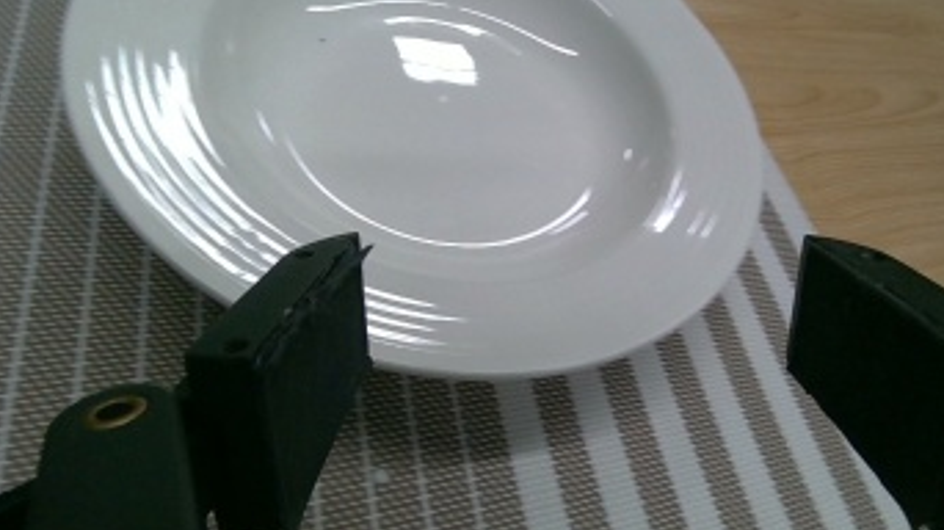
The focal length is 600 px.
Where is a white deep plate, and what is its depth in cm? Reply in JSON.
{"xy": [412, 128], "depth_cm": 20.8}
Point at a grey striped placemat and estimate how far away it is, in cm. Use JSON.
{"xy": [26, 252], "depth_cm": 15.2}
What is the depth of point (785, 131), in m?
0.28
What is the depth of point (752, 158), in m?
0.20
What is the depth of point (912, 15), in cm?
39.2
